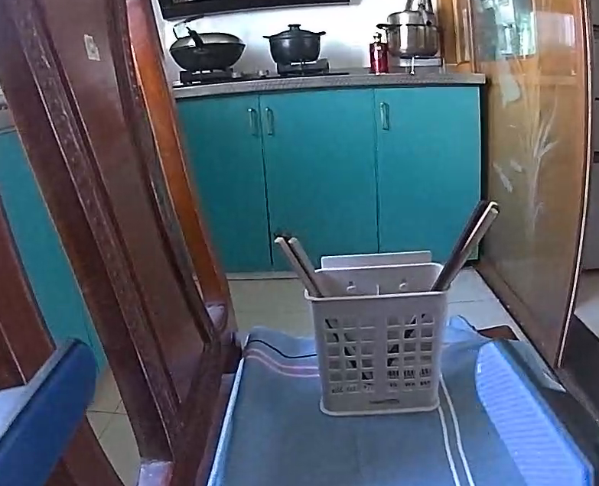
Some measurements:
camera to the spot at (356, 453) distance pls

about 42.3 centimetres

Along the viewing direction, how far away is the spot at (264, 315)?

about 154.3 centimetres

distance camera the spot at (45, 247)

about 92.8 centimetres

Which of these two is further from the camera: the spot at (414, 58), the spot at (230, 406)?

the spot at (414, 58)

Which one is closer up, the spot at (237, 150) or the spot at (50, 254)?

the spot at (50, 254)

